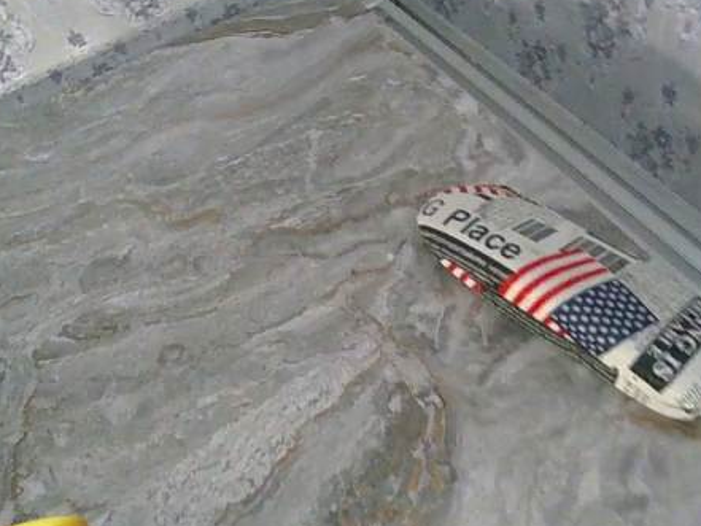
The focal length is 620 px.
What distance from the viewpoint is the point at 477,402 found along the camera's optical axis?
275mm

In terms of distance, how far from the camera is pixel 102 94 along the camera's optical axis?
1.547ft

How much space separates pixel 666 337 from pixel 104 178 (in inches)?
13.57

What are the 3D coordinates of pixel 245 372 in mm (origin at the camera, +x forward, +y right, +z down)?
(307, -51, 54)

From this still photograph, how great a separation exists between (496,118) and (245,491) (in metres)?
0.26

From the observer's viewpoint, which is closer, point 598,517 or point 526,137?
point 598,517

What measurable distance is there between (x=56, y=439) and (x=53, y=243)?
132 millimetres

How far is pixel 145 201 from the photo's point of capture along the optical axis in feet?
1.30

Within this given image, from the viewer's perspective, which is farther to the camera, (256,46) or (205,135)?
(256,46)

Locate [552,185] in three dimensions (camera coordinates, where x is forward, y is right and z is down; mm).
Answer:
(346, 114, -44)

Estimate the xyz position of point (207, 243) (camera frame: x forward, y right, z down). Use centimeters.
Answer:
(36.4, -8.1, -1.0)

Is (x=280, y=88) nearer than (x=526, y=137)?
No

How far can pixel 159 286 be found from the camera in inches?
13.81

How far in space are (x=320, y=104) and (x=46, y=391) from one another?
24.0cm

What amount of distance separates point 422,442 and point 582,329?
8.5 centimetres

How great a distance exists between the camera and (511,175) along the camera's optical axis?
0.35 meters

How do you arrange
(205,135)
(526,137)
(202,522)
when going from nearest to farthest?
(202,522) < (526,137) < (205,135)

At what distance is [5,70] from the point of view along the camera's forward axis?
485mm

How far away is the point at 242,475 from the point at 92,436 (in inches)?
3.17

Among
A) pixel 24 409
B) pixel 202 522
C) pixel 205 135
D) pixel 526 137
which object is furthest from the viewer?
pixel 205 135

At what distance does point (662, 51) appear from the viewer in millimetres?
342

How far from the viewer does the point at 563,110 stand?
17.42 inches

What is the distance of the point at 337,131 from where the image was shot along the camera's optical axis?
1.321 feet
